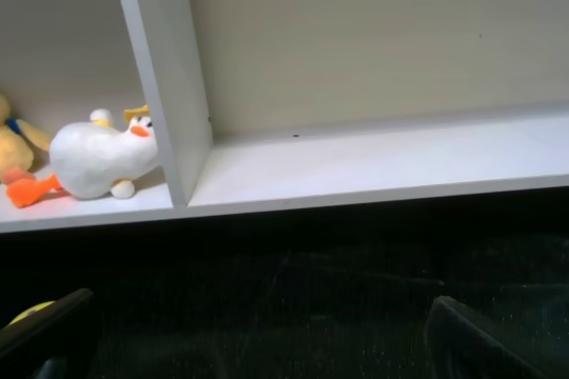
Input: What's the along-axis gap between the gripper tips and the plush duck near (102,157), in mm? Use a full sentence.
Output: In the pointing direction, the distance still to close between the jaws and the plush duck near (102,157) is 220 mm.
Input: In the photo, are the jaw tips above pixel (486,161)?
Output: No.
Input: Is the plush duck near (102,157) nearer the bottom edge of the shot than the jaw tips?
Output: No.
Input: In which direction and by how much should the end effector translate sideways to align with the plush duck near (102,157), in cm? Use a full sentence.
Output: The lateral move that lines the hand up with the plush duck near (102,157) is 15.3 cm to the left.
